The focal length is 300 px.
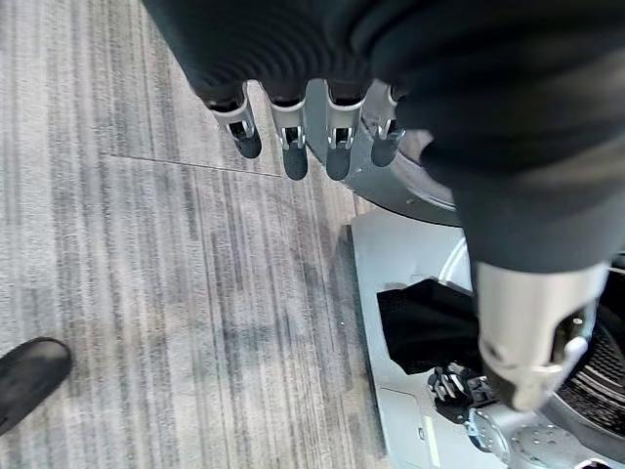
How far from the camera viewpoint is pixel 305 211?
2.238ft

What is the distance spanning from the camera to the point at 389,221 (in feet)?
2.076

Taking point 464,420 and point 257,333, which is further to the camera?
point 257,333

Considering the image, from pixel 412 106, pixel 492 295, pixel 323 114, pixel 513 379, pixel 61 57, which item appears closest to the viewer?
pixel 412 106

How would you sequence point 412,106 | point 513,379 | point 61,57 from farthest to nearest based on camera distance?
point 61,57, point 513,379, point 412,106

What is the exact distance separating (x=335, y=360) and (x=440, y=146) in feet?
2.073

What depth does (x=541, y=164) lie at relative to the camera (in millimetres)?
56

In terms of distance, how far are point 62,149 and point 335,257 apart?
0.515m

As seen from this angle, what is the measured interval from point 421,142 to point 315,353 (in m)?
0.462

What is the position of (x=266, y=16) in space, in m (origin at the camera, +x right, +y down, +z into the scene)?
(-0.009, -0.041, 0.054)

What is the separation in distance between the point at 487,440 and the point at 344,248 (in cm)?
46.0

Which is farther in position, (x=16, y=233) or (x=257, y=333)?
(x=257, y=333)

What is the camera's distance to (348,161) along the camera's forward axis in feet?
0.479

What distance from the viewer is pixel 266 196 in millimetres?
617

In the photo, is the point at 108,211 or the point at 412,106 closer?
the point at 412,106

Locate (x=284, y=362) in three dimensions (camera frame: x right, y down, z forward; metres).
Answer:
(-0.064, 0.203, 0.562)

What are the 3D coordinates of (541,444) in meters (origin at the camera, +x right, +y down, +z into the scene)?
(0.249, 0.216, 0.341)

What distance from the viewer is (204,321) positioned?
483 mm

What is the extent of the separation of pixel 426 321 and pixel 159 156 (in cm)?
52.1

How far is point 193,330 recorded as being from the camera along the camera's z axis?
0.471m

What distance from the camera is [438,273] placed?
1.808ft

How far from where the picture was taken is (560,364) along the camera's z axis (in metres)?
0.108

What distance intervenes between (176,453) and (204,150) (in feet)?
1.567
